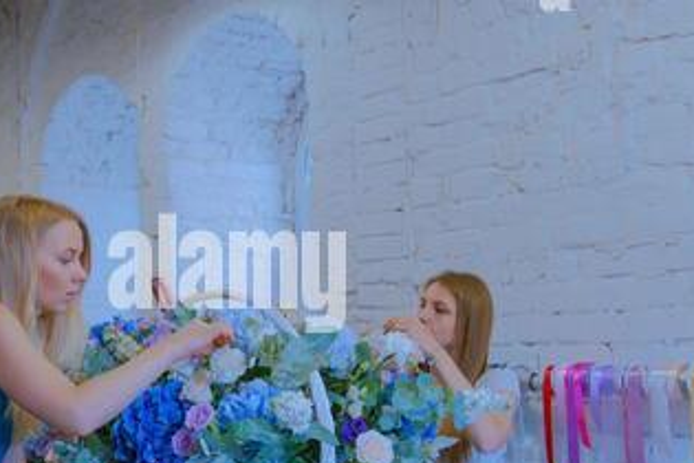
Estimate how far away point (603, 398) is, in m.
1.720
